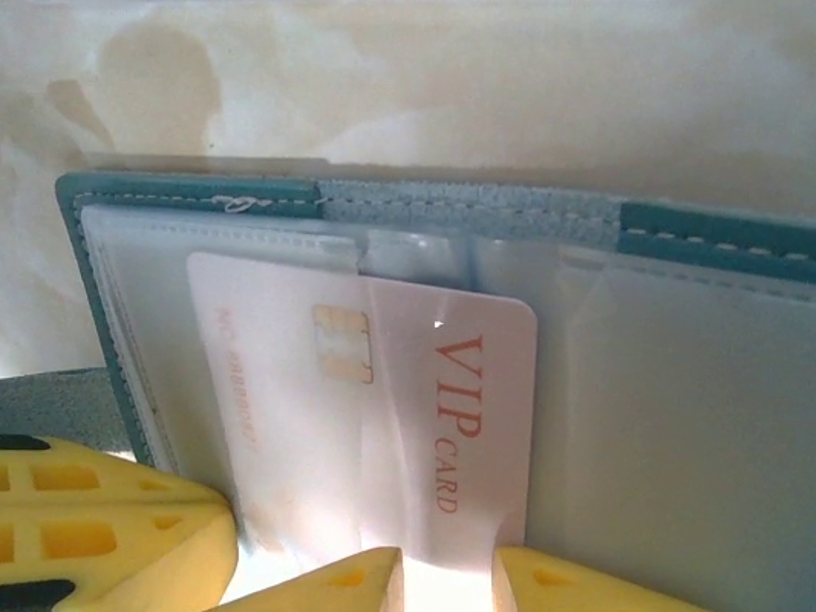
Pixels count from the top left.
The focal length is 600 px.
(1) Suppose the wallet at x=753, y=242 and the card at x=403, y=418 swapped positions. From the camera's view, which side of the card at x=403, y=418 would the wallet at x=753, y=242 sit on, right or left?
Solution: Left.
(2) If the photo is rotated 180 degrees, on which side of the card at x=403, y=418 does the wallet at x=753, y=242 appear, left or right?
Solution: Left.
